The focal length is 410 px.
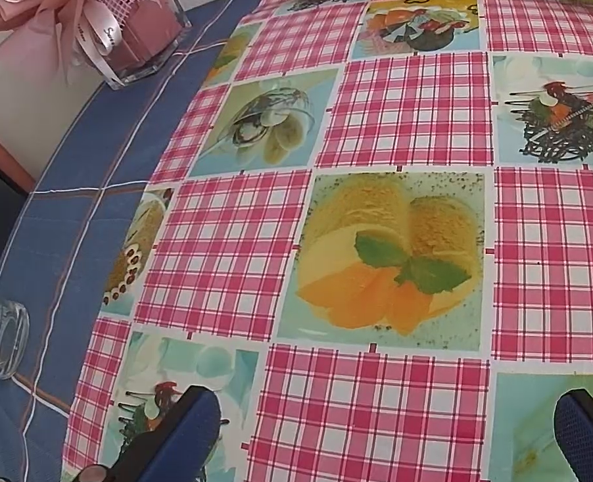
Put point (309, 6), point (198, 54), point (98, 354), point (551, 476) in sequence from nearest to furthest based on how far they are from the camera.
point (551, 476)
point (98, 354)
point (309, 6)
point (198, 54)

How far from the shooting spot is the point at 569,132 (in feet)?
0.708

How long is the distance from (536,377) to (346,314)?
10.5 cm

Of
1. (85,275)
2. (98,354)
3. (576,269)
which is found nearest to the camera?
(576,269)

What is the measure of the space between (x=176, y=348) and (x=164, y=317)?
0.027 meters

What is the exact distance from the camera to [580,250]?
0.178m

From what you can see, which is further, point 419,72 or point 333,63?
point 333,63

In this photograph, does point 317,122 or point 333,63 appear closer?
point 317,122

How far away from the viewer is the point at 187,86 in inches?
16.69

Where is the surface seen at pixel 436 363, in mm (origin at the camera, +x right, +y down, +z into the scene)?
(67, 60, 182)

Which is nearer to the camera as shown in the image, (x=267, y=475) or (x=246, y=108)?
(x=267, y=475)

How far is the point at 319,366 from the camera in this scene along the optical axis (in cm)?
20.7

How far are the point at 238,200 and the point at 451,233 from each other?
0.153 m

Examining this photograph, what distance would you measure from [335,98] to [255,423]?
24.3 centimetres

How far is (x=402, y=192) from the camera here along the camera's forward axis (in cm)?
24.1

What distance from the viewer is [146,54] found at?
0.478 meters

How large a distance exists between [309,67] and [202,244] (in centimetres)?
18.6

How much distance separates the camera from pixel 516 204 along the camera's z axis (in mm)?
207

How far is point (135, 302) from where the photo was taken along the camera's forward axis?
0.939 feet

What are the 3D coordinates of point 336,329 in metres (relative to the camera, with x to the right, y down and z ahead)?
(0.021, 0.048, 0.213)

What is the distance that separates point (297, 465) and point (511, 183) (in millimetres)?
201

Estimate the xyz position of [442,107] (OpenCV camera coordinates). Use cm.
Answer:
(10.1, -9.8, 26.5)

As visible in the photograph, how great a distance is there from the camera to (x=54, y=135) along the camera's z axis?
0.577 m
